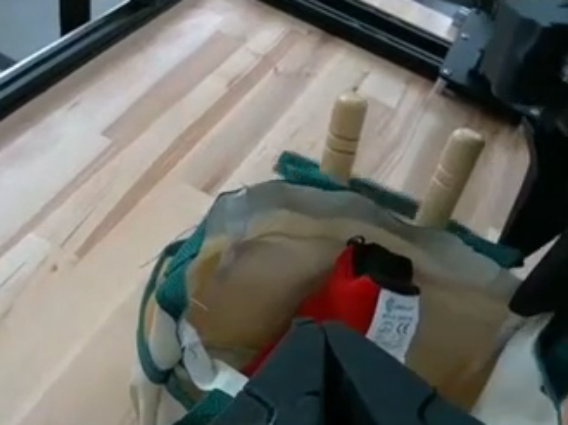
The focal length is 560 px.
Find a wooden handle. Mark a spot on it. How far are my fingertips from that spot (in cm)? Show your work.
Where the fingertips would meet: pixel (319, 356), depth ≈ 11.0 cm
Wooden handle: pixel (465, 144), depth ≈ 27.0 cm
Ahead = object depth − fingertip depth = 27.0 − 11.0 = 16.0 cm
Right of the fingertips ≈ 8.5 cm
Down from the fingertips ≈ -7.4 cm
Distance = √(ahead² + right² + down²) = √(16.0² + 8.5² + (-7.4)²) = 19.6 cm
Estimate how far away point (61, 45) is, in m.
0.544
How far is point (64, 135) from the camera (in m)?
0.486
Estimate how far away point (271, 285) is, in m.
0.282
